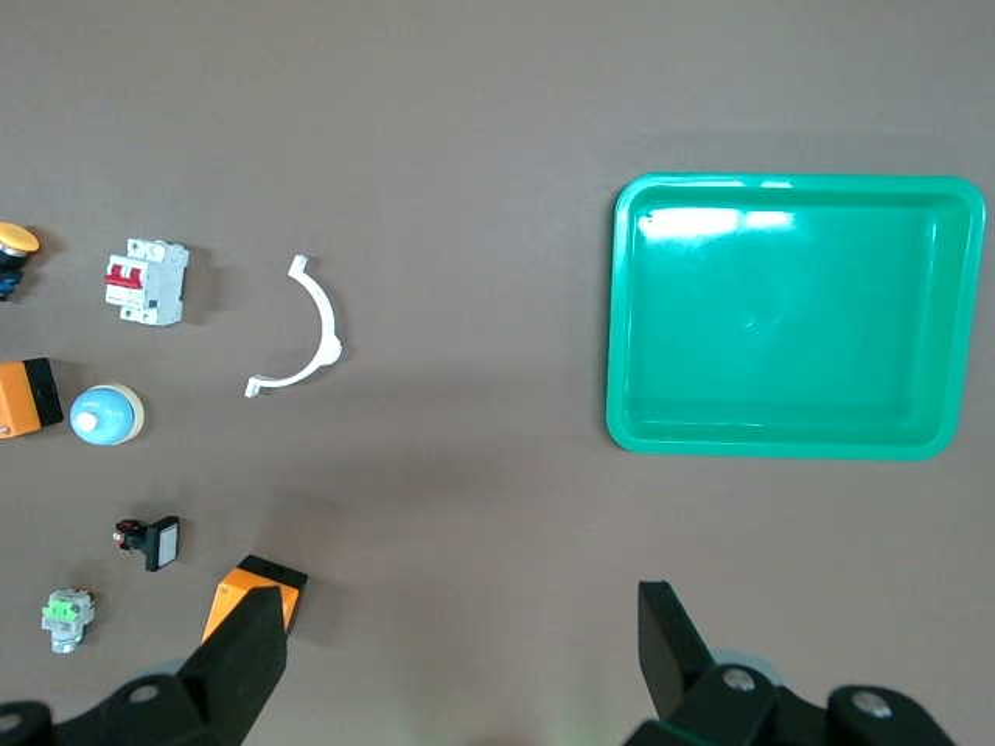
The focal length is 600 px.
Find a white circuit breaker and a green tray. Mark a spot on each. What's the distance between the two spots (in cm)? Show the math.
White circuit breaker: at (143, 280), depth ~ 54.6 cm
Green tray: at (793, 310), depth ~ 58.1 cm
Difference across the image ~ 61.1 cm
Depth difference = 58.1 - 54.6 = 3.5 cm
Distance = sqrt(difference across the image**2 + depth difference**2) = sqrt(61.1**2 + 3.5**2) = 61.2 cm
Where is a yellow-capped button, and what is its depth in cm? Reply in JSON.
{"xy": [19, 240], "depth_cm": 58.4}
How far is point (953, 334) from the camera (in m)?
0.553
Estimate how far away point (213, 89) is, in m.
0.577
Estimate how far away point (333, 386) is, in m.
0.617
